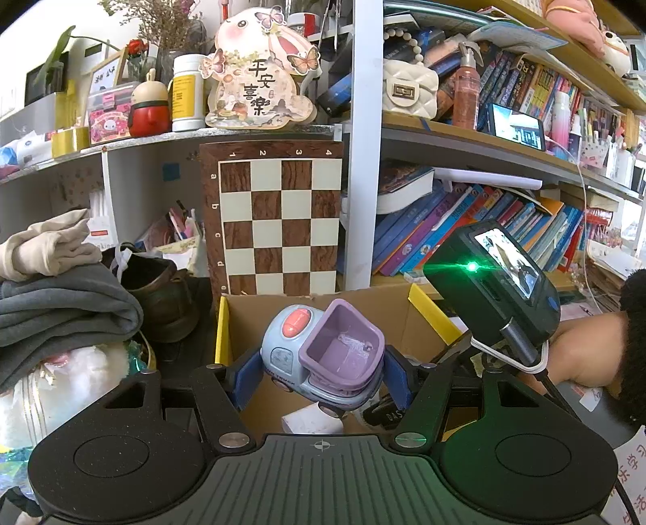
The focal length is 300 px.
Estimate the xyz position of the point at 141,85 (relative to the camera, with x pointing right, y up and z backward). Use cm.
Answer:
(-28.3, 30.0, -33.0)

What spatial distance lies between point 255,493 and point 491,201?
63.8 centimetres

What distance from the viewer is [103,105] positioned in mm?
342

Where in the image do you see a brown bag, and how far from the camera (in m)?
(162, 291), 0.315 m

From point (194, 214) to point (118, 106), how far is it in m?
0.278

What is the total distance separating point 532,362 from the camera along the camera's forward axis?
0.109 metres

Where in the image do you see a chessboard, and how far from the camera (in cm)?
(279,218), 31.0 cm

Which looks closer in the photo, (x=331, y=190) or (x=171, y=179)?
(x=331, y=190)

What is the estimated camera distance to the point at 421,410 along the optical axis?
7.0 cm

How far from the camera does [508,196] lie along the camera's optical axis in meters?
0.532

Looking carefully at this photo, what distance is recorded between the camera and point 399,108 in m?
0.375

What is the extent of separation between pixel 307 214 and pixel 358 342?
0.207m

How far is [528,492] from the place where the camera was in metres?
0.036

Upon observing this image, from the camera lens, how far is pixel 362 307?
0.371 m

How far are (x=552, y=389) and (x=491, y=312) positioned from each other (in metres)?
0.055

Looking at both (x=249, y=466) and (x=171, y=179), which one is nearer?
(x=249, y=466)

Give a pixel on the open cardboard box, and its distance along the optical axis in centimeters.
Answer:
(242,323), 34.1 centimeters

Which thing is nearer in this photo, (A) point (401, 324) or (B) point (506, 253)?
(B) point (506, 253)

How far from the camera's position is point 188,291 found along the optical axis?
1.173 feet

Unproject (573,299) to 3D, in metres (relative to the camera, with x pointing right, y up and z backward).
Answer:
(0.677, -0.054, -0.607)
